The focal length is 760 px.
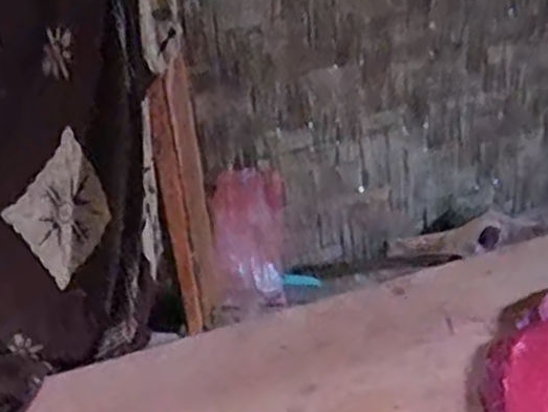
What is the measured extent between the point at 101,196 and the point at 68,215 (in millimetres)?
38

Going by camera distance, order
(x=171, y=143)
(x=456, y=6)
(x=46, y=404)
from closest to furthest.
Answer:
1. (x=46, y=404)
2. (x=171, y=143)
3. (x=456, y=6)

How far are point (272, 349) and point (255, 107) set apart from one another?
0.963ft

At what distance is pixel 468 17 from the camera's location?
94.0cm

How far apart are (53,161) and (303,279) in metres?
0.41

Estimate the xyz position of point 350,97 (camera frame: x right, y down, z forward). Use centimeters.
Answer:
(9.5, -13.5, 96.0)

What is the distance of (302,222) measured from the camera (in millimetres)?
1017

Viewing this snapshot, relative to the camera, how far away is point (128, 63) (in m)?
0.70

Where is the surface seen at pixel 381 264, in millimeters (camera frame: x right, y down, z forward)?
(142, 77, 999)

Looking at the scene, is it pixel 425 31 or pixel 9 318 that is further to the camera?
pixel 425 31

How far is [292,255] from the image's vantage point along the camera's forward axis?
40.02 inches

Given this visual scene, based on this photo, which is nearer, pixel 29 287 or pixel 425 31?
pixel 29 287

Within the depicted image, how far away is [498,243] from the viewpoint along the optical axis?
1.01 meters

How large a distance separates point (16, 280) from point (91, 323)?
0.286 ft

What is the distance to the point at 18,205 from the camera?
0.73 meters

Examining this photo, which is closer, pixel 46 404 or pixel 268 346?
pixel 46 404

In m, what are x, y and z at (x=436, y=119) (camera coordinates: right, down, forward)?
(0.216, -0.115, 1.017)

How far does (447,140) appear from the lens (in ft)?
3.41

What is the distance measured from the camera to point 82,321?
78.8cm

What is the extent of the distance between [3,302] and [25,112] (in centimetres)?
19.8

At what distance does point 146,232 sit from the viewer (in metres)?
0.79

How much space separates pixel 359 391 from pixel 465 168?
438mm

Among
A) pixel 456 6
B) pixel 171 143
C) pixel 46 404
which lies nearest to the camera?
pixel 46 404
